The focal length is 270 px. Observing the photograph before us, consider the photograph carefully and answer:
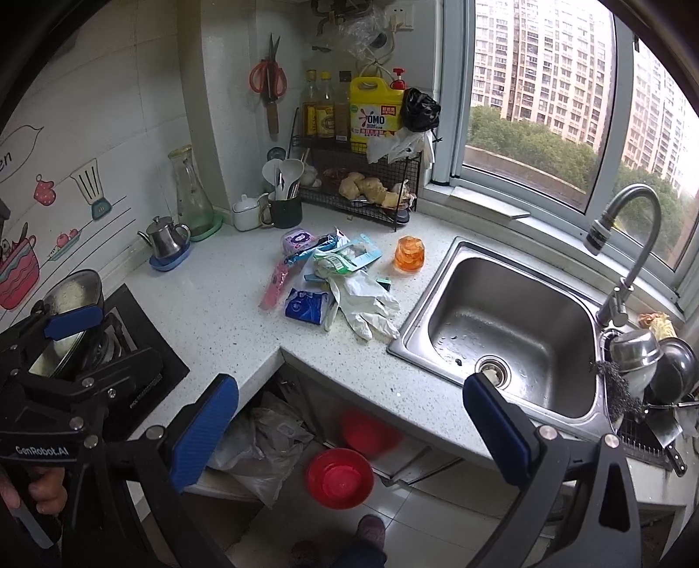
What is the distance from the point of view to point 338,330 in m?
0.445

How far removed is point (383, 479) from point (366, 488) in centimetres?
16.7

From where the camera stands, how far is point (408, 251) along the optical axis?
514 millimetres

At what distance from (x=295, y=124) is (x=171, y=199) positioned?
441mm

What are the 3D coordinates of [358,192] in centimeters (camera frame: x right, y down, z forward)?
(2.0, -27.9, 65.9)

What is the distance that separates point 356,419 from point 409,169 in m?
0.647

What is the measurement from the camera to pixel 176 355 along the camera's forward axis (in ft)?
1.292

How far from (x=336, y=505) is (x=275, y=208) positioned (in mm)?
934

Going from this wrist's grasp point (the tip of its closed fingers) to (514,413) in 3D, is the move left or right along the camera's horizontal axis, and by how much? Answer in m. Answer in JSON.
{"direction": "right", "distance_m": 0.054}

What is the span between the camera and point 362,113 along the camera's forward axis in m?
0.545

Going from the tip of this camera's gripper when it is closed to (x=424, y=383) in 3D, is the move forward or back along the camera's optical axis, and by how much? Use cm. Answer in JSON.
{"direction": "forward", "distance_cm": 24.3}

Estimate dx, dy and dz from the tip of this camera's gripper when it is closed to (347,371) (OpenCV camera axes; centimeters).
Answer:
(-0.6, 7.3, 26.3)

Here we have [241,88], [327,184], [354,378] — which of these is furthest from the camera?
[327,184]

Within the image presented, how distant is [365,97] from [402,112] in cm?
10.2

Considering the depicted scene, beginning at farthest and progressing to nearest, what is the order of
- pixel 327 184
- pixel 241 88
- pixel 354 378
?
pixel 327 184
pixel 241 88
pixel 354 378

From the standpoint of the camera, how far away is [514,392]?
54.0 cm

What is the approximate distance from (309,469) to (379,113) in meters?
1.043

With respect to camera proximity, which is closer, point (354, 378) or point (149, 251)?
point (354, 378)

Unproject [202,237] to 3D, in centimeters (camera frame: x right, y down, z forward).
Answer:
(-42.1, -17.3, 65.4)

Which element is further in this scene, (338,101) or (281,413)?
(281,413)

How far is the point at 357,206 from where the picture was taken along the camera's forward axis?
0.688 meters

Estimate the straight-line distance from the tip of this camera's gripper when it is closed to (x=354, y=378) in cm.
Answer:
26.5

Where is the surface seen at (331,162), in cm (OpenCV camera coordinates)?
(-6.3, -43.6, 76.5)

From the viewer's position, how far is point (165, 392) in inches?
13.43

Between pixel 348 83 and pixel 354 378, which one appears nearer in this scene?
pixel 354 378

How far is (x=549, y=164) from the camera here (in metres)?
0.528

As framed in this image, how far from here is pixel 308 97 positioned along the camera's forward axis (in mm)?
601
